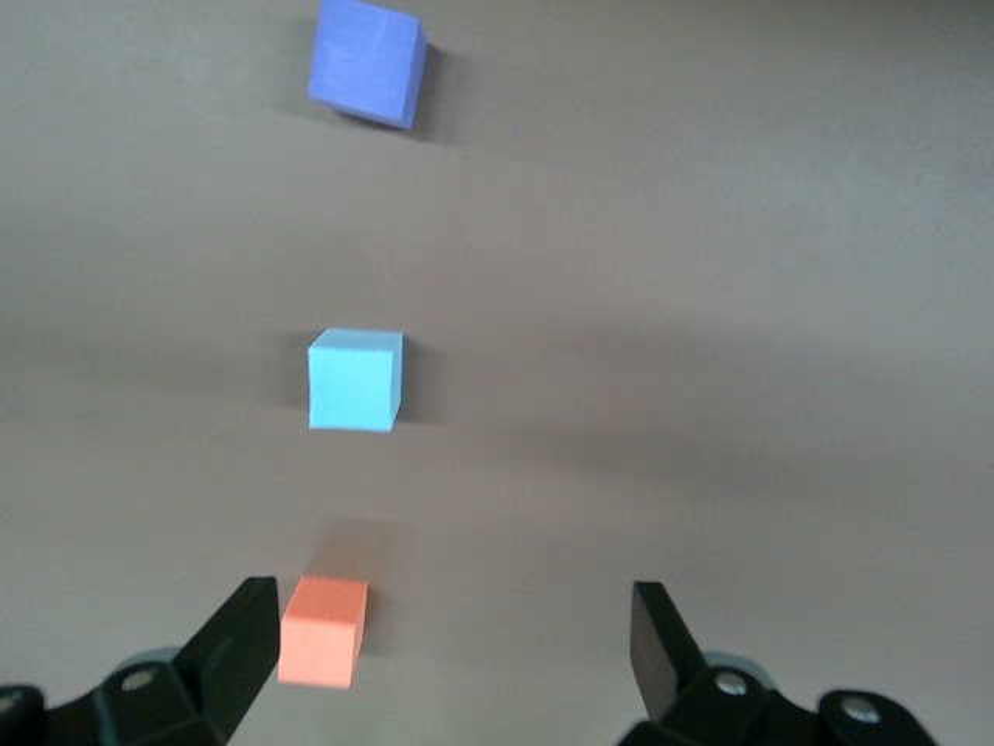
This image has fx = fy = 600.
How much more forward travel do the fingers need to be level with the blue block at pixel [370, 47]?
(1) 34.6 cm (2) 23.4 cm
(2)
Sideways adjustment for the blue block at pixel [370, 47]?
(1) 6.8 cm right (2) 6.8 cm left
(2)
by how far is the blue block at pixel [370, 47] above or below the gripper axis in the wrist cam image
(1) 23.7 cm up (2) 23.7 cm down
(1)
